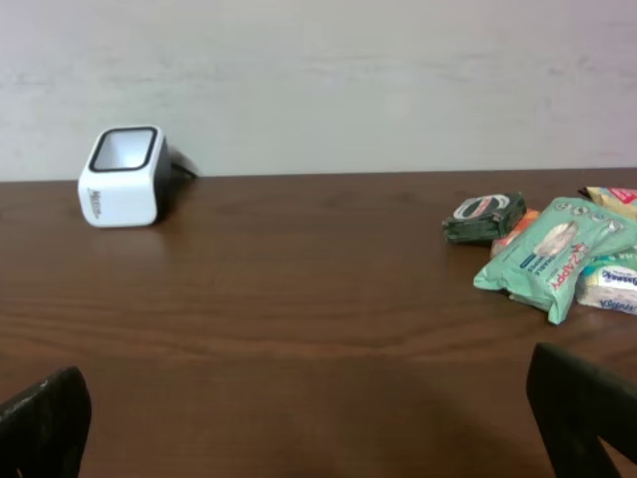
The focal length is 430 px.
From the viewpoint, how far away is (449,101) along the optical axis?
549mm

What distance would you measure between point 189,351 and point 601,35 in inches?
22.19

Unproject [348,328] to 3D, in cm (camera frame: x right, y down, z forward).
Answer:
(2.4, 7.2, 35.0)

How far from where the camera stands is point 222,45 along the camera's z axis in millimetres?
521

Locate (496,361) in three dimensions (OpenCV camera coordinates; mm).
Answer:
(129, 89, 319)

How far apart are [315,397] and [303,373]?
0.075 feet

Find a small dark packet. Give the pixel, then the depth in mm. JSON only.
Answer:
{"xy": [485, 217], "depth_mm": 424}

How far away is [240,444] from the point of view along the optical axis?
0.264 meters

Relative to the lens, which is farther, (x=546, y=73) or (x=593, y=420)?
(x=546, y=73)

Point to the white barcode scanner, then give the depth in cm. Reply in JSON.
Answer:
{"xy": [124, 175], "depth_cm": 46.7}

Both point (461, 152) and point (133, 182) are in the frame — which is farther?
point (461, 152)

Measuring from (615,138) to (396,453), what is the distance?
0.526 m

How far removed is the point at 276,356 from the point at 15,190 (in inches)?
20.38

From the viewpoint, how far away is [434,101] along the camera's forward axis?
0.549m

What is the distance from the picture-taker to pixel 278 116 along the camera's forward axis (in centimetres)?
56.4

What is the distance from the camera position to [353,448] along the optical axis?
0.262m

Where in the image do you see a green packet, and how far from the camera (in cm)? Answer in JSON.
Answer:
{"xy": [559, 252], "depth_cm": 35.9}

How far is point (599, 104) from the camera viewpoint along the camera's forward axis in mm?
548

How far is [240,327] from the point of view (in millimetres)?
353

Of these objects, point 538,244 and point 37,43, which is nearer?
point 538,244
